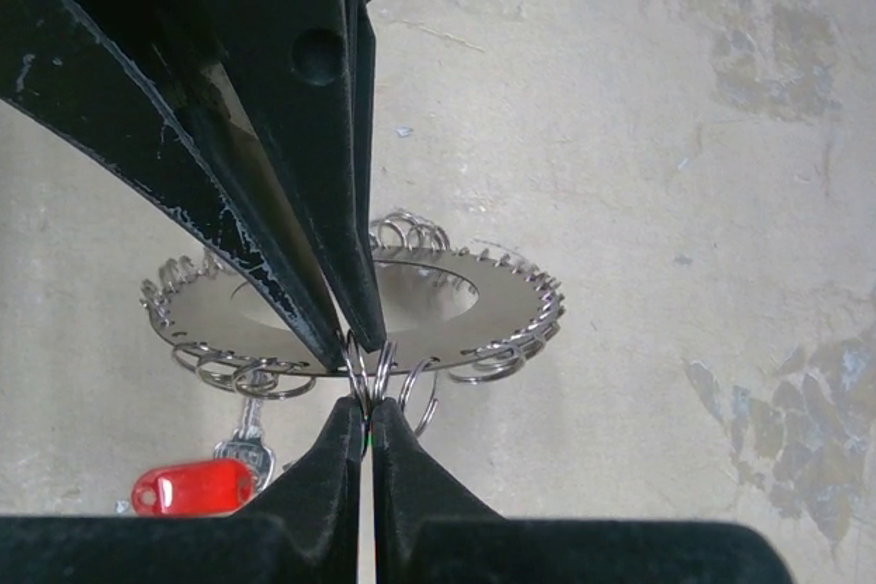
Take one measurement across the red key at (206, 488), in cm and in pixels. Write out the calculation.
Actual size ≈ 4.9 cm
Edges: (130, 499), (252, 482)
Size in the image = √((252 − 130)² + (499 − 482)²) = 123 px
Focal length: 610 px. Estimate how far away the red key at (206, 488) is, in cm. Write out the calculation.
Depth = focal length × actual size ÷ size in the image = 610 × 4.9 ÷ 123 = 24.3 cm
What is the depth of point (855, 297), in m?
0.325
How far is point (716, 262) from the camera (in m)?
0.314
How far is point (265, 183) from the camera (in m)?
0.109
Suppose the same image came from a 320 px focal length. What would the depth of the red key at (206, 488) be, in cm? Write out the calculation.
Depth = focal length × actual size ÷ size in the image = 320 × 4.9 ÷ 123 = 12.7 cm
